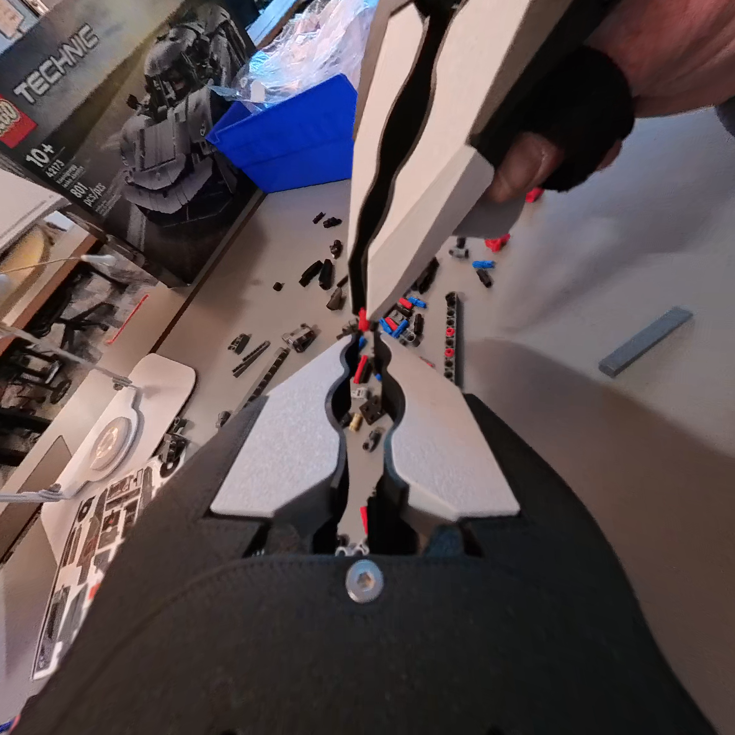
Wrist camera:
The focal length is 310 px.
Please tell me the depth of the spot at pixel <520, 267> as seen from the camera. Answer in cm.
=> Approx. 21.4 cm
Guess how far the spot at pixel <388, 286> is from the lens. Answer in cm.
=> Approx. 11.2 cm
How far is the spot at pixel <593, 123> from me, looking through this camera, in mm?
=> Approx. 87 mm
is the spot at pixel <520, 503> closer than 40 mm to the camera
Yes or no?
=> No
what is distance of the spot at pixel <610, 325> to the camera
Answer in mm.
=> Approx. 170 mm
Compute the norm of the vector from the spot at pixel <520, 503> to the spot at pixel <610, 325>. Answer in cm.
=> Approx. 15.5 cm
